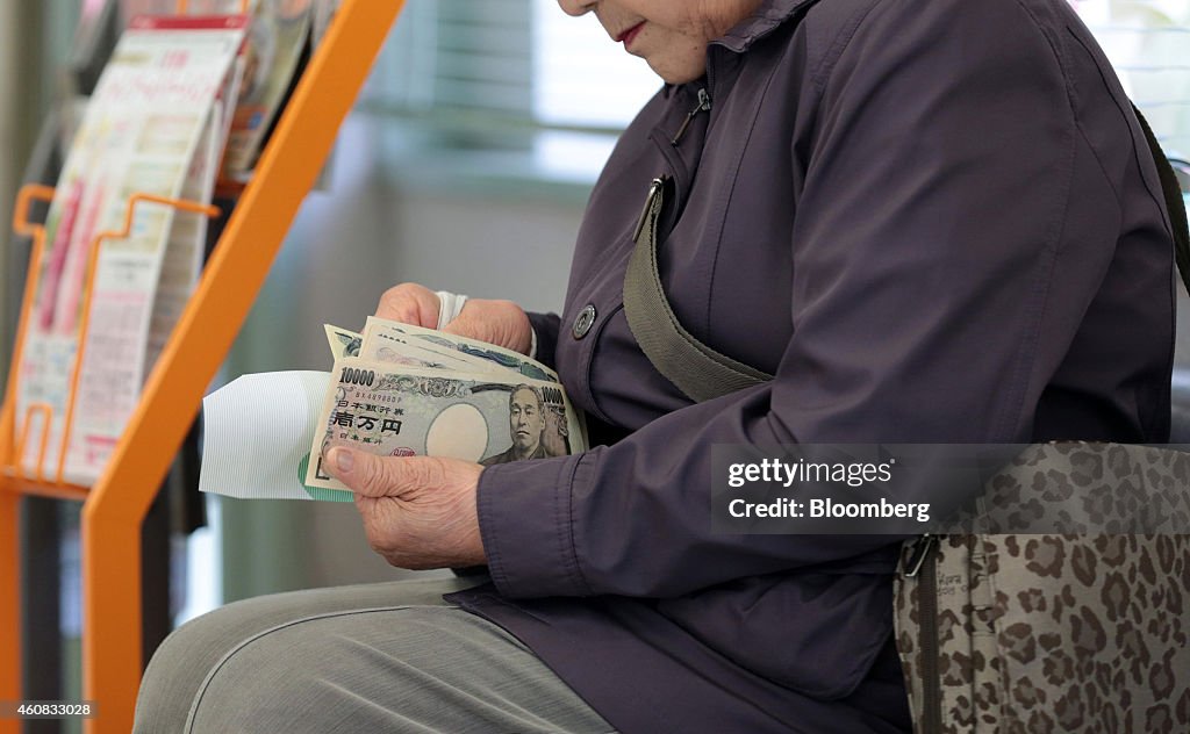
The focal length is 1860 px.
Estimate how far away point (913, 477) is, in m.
0.884
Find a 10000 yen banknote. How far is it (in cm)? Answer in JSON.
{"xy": [441, 415], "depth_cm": 103.0}
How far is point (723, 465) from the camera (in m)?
0.910
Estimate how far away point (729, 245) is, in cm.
97.1
